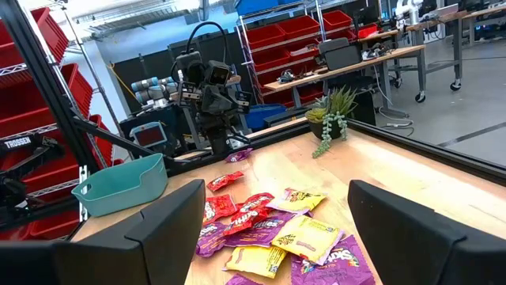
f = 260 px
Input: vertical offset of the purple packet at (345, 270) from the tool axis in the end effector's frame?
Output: Down 17.4 cm.
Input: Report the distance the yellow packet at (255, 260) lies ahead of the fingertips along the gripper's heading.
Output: 16.0 cm.
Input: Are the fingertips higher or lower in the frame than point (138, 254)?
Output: Higher.
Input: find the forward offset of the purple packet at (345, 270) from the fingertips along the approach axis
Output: 11.9 cm.
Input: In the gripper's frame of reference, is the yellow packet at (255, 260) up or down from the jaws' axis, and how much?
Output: Down 20.1 cm.
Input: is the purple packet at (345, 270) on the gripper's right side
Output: Yes.
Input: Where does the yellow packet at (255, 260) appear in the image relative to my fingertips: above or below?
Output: Below.
